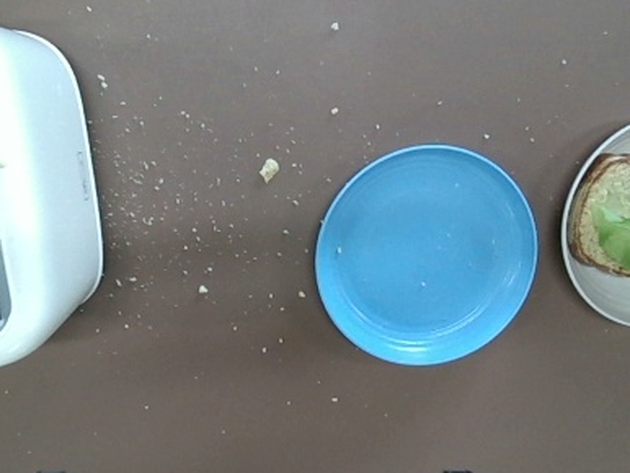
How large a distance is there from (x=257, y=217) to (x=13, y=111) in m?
0.232

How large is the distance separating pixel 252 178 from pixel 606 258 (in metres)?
0.326

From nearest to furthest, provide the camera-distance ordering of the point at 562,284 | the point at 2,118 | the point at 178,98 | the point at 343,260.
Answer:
the point at 2,118 → the point at 178,98 → the point at 343,260 → the point at 562,284

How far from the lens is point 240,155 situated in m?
0.544

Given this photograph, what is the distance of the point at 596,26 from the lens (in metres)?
0.556

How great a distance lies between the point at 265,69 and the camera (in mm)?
532

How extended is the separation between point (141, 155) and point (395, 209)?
0.225 m

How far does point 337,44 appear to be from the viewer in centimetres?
53.5

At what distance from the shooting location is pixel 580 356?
24.25 inches

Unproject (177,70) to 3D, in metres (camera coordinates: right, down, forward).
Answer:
(-0.115, -0.138, 0.524)

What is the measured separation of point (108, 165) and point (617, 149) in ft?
1.471

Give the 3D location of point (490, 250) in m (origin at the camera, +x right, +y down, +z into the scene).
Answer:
(0.158, 0.013, 0.575)

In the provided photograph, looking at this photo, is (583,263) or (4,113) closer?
(4,113)

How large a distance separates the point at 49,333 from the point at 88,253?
9.0 centimetres

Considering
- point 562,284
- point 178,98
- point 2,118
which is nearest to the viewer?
point 2,118

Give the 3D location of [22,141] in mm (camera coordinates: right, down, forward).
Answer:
(-178, -58, 378)

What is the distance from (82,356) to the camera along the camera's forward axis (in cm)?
56.3

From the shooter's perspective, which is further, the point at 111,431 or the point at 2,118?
the point at 111,431

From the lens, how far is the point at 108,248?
54.7 cm

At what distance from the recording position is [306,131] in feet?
1.792

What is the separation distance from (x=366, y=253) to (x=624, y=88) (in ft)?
0.894

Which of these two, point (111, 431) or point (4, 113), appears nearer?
point (4, 113)

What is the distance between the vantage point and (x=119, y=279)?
554mm
